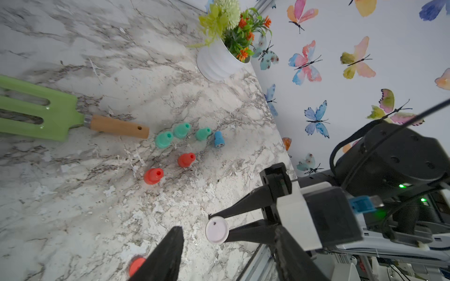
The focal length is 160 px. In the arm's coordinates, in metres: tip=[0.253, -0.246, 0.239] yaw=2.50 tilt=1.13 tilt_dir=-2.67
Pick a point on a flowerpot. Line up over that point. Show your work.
Flowerpot: at (218, 63)
Going straight down, the gripper lands at: (127, 231)
Offset right in the picture ≈ 0.097 m
Offset up in the picture ≈ 0.362 m
Picture right, in the arm's axes = (cos(yaw), sin(yaw)) = (cos(2.50), sin(2.50)) = (-0.801, 0.598)
Picture up, in the arm's axes = (-sin(yaw), cos(yaw)) = (-0.598, -0.801)
Move = offset right × picture right + offset up × picture up = 0.097 × (-0.801, 0.598) + 0.362 × (-0.598, -0.801) = (-0.294, -0.232) m
Target = tip + move = (0.253, -0.246) + (-0.294, -0.232) = (-0.041, -0.478) m
Distance to move = √((-0.294)² + (-0.232)²) = 0.375 m
Lined up before moving (within 0.02 m)? 0.375 ≥ 0.02, so no
